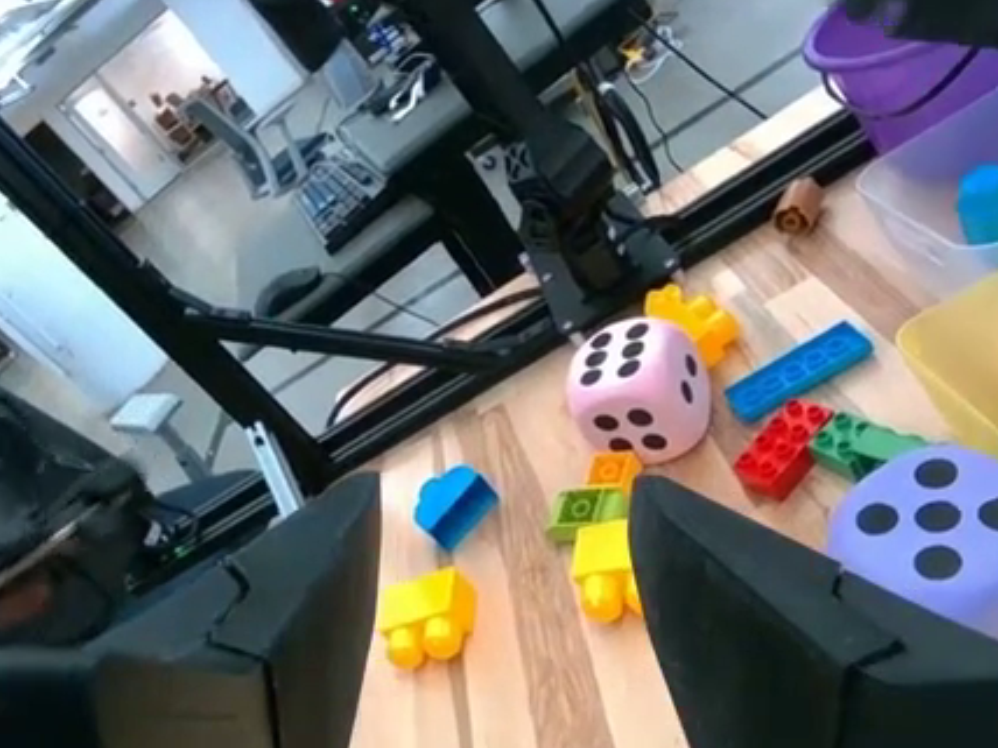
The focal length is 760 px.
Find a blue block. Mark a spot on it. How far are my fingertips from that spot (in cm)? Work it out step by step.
Where the fingertips would meet: at (512, 504), depth ~ 10.9 cm
Blue block: at (838, 348), depth ~ 50.6 cm
Ahead = object depth - fingertip depth = 50.6 - 10.9 = 39.7 cm
Right of the fingertips ~ 25.7 cm
Down from the fingertips ~ -3.6 cm
Total distance = sqrt(ahead**2 + right**2 + down**2) = sqrt(39.7**2 + 25.7**2 + (-3.6)**2) = 47.4 cm
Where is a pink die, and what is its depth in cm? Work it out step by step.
Position in the image: (640, 383)
Edges: (567, 390), (710, 390)
Size in the image = 710 - 567 = 143 px
Real size ~ 10.2 cm
Distance from the camera = focal length * real size / size in the image = 760 * 10.2 / 143 = 54.2 cm
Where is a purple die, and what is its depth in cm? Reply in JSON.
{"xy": [952, 530], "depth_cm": 31.5}
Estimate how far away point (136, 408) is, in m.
1.64
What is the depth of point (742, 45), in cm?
299.8
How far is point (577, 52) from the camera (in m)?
1.04
